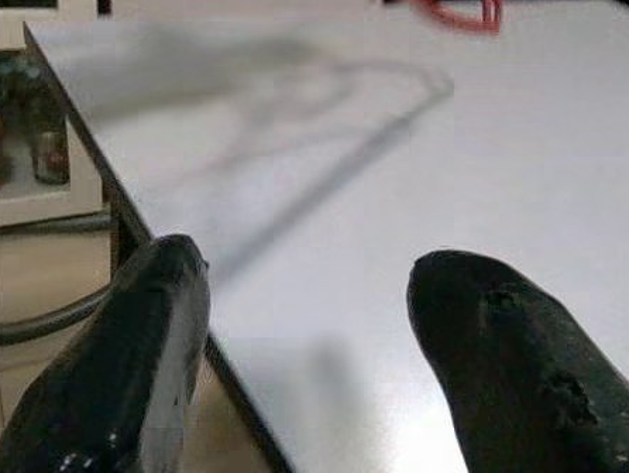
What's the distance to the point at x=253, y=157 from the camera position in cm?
30.1 cm
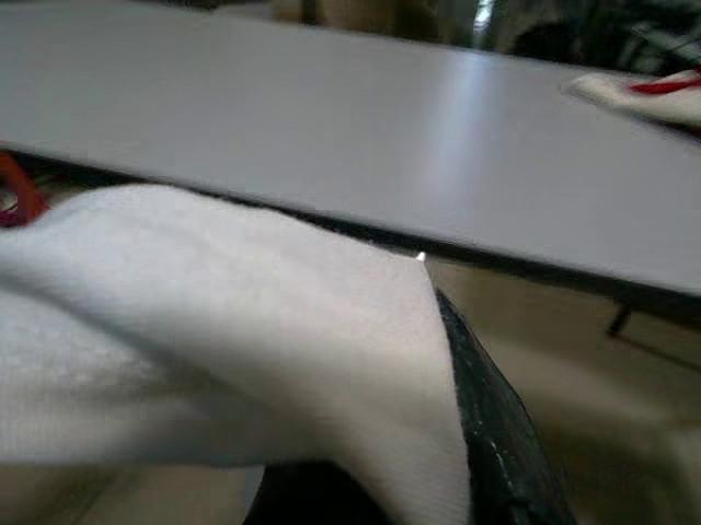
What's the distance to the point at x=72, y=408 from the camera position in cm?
6.0 cm
